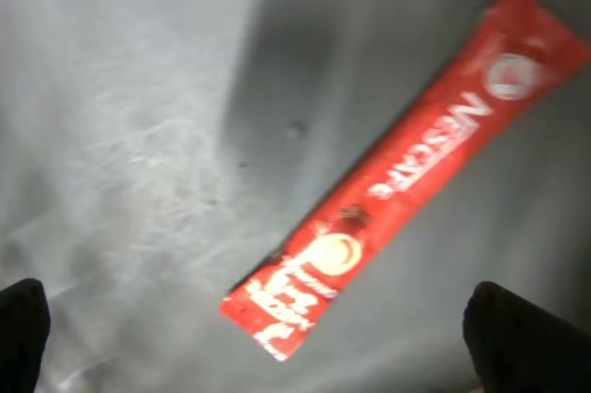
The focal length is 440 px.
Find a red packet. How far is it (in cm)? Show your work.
Location: (524, 53)
Opposite edges: (242, 328), (555, 18)
Size in the image = √((555 − 242)² + (328 − 18)²) = 441 px
Real size ≈ 16.1 cm
Depth = focal length × real size ÷ size in the image = 440 × 16.1 ÷ 441 = 16.1 cm
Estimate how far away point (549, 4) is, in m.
0.144
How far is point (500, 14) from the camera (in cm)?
14.6
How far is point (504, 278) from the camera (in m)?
0.165
